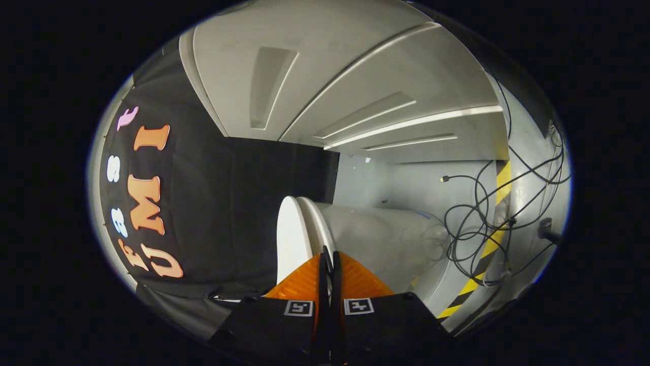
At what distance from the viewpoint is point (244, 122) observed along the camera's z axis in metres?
0.22

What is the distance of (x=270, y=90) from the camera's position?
0.13 meters

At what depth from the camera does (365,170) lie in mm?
683

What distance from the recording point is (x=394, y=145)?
27.1cm

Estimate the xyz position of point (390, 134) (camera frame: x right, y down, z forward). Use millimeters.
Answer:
(87, -85, 215)

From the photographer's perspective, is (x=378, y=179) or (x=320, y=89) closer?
(x=320, y=89)

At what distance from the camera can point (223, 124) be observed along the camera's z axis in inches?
8.63

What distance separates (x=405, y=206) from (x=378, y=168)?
0.687ft

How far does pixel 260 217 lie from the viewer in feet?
3.06

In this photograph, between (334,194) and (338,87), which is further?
(334,194)

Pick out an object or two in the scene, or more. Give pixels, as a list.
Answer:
- white toilet lid [290, 239]
- seat [319, 229]
- pale bowl [381, 239]

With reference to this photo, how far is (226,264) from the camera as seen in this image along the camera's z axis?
0.82 m

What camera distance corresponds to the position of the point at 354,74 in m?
0.09

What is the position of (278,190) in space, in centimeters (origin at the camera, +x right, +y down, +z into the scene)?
(-31.2, 3.2, 96.5)

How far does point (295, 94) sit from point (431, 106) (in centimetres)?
13.5

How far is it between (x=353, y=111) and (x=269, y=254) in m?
1.15

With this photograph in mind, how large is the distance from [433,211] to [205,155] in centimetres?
103.2

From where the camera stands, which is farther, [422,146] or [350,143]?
[350,143]
